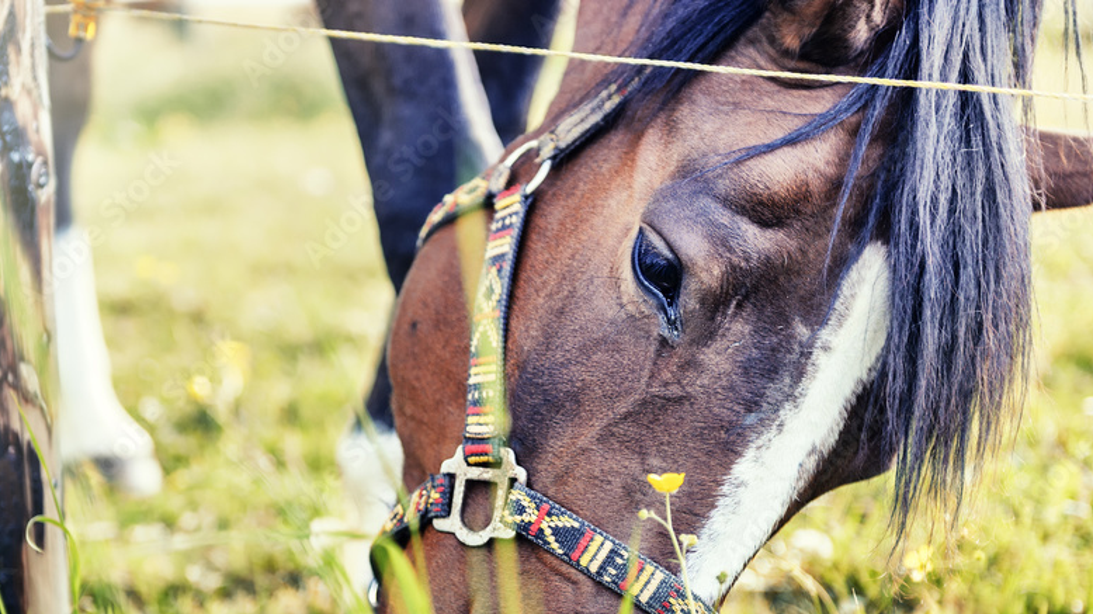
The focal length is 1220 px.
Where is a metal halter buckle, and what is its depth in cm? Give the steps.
Position in the image: (498, 496)
Edge pixels: (464, 544), (503, 448)
Span in pixels = sqrt((503 - 464)^2 + (544 - 448)^2) = 104 px
Physical span: about 6.0 cm
Depth = focal length * physical span / span in pixels = 1220 * 6.0 / 104 = 70.4 cm
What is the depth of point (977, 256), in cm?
67.5
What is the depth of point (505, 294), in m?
0.74
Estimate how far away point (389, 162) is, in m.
1.01
